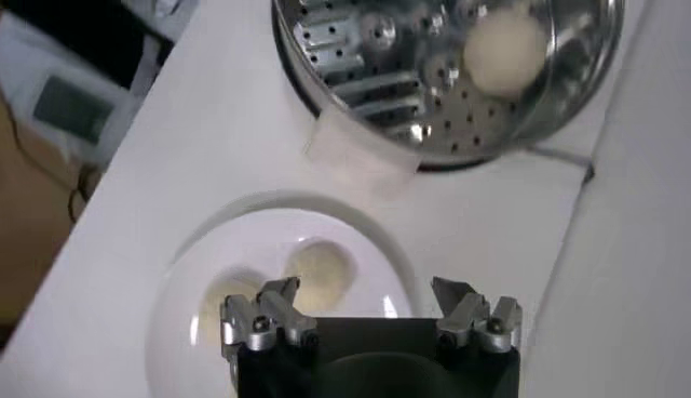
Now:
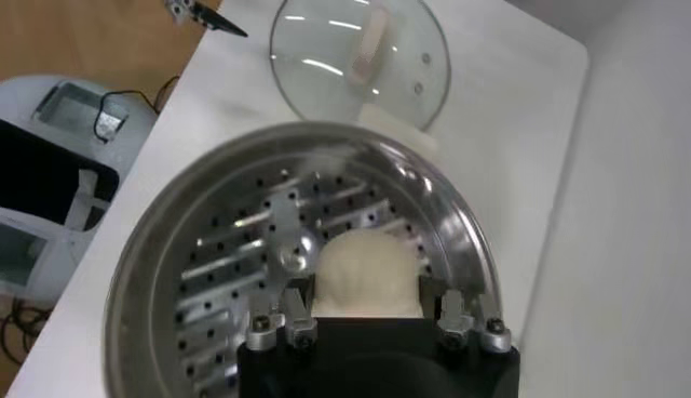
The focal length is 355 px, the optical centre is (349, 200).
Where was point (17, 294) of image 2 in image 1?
[88, 155]
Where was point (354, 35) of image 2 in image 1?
out of view
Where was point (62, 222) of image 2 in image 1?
[128, 87]
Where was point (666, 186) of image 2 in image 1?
out of view
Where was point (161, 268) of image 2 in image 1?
out of view
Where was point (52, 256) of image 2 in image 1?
[119, 120]
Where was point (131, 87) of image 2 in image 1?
out of view
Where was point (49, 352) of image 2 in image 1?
[156, 107]
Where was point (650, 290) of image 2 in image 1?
out of view
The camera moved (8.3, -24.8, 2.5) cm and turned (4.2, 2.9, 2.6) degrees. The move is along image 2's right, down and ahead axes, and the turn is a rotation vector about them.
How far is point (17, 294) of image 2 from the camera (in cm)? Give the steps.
Same point in image 1: (88, 155)
Lens distortion: small
With the camera's turn undone = (88, 155) rotated by (-4.2, -2.9, -2.6) degrees = (60, 193)
Parallax in y = 193 - 294 = -101 px
Pixels from centre = 193 - 200 = -7 px
Depth = (focal length · move down - pixels from centre · move ahead) / parallax = (355 · (-24.8) - (-7) · 2.5) / (-101) = (-8804 - (-17.5)) / (-101) = -8786.5 / (-101) = 87.0 cm
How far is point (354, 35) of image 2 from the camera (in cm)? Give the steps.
Same point in image 1: out of view, so can't triangulate
Depth by eye ≈ 54.3 cm
